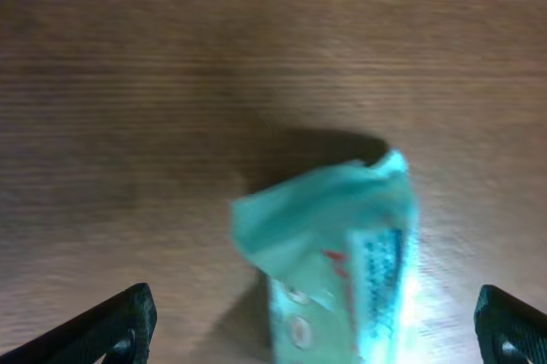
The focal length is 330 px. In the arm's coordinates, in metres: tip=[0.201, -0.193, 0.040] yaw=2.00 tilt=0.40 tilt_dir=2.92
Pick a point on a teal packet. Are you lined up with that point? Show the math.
Teal packet: at (324, 228)
Spot straight below the gripper: (315, 301)
Offset right in the picture ≈ 0.002 m
Offset up in the picture ≈ 0.022 m
Picture right, in the arm's axes = (cos(yaw), sin(yaw)) = (cos(2.00), sin(2.00)) = (-0.416, 0.909)
Picture up, in the arm's axes = (-sin(yaw), cos(yaw)) = (-0.909, -0.416)
Move = offset right × picture right + offset up × picture up = 0.002 × (-0.416, 0.909) + 0.022 × (-0.909, -0.416) = (-0.021, -0.007) m
Goal = tip + move = (0.201, -0.193) + (-0.021, -0.007) = (0.180, -0.200) m
Length of the move = √((-0.021)² + (-0.007)²) = 0.022 m
Lined up (within 0.02 m)? 0.022 ≥ 0.02, so no
